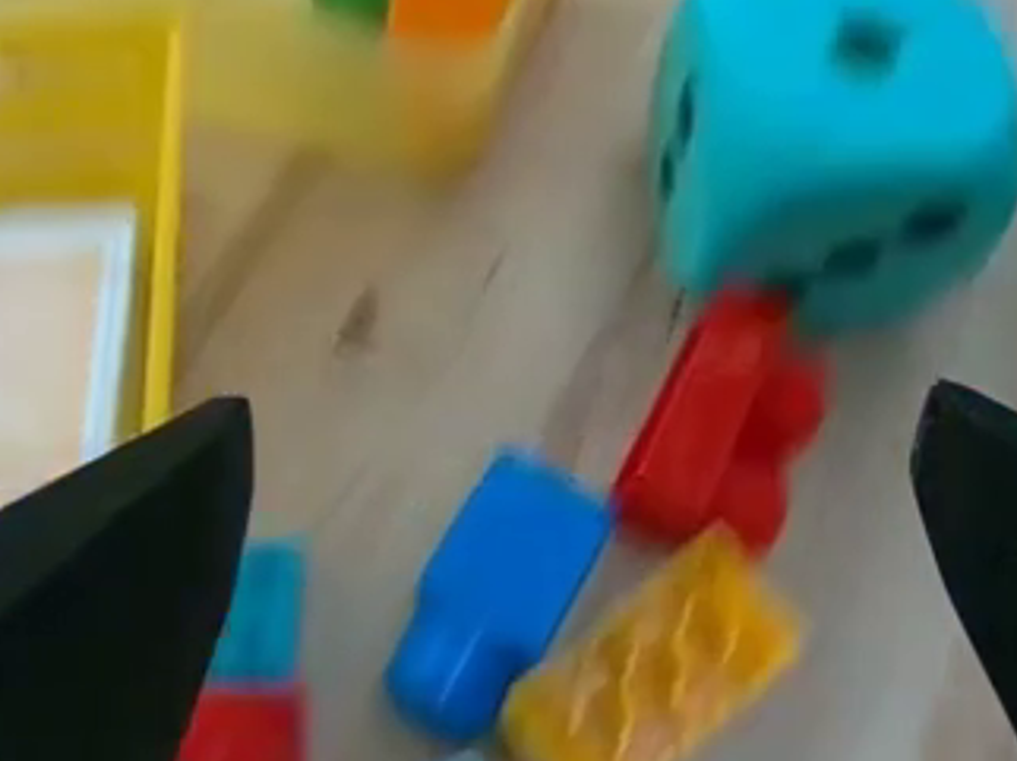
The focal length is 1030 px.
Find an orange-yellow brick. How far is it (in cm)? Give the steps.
Location: (658, 664)
Edge pixels: (601, 621), (701, 743)
Apparent size = sqrt((701 - 601)**2 + (743 - 621)**2) = 158 px
Real size ~ 3.3 cm
Depth = focal length * real size / apparent size = 1030 * 3.3 / 158 = 21.5 cm
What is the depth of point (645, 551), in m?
0.259
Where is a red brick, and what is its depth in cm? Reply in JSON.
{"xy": [728, 412], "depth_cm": 25.2}
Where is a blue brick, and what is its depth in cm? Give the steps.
Location: (491, 595)
Edge pixels: (417, 729), (564, 471)
Apparent size = sqrt((564 - 417)**2 + (729 - 471)**2) = 297 px
Real size ~ 6.4 cm
Depth = focal length * real size / apparent size = 1030 * 6.4 / 297 = 22.2 cm
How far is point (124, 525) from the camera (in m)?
0.077
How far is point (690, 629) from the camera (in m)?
0.235
